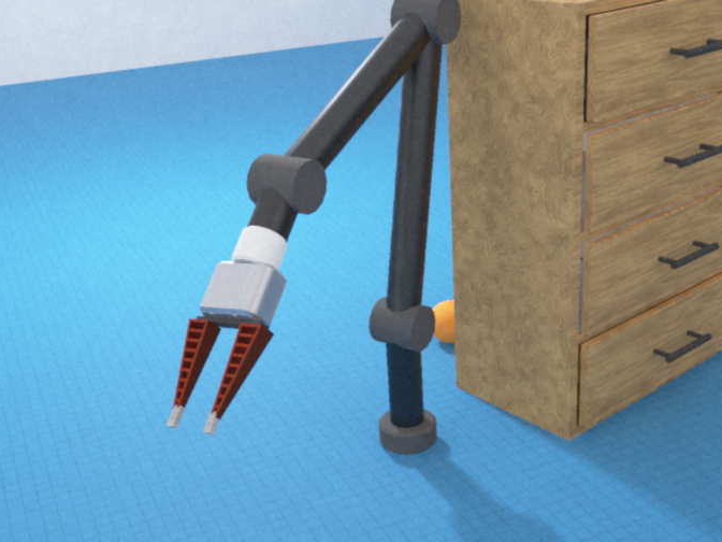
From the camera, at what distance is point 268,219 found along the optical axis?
3.560 feet

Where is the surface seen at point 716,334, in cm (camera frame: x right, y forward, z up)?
(56.6, 154.8, -10.2)

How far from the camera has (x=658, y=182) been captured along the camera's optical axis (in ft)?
4.378

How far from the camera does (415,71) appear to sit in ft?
4.094

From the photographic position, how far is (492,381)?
1470 mm

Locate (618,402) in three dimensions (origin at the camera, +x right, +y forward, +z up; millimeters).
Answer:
(374, 1412, -191)

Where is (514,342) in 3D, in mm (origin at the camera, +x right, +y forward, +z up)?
(221, 1409, -103)

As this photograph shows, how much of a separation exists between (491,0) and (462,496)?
0.643 m

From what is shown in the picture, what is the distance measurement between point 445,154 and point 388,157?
16.5 centimetres

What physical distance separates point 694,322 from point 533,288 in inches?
12.45

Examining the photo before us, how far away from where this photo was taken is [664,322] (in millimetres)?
1438

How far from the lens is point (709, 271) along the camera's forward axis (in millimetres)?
1484

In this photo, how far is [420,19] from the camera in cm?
122.3

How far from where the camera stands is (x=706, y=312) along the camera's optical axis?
1.510m

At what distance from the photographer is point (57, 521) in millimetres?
1280

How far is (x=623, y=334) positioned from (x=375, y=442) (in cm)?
38.5

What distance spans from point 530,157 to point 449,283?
2.217 ft

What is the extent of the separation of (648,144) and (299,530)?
679 mm
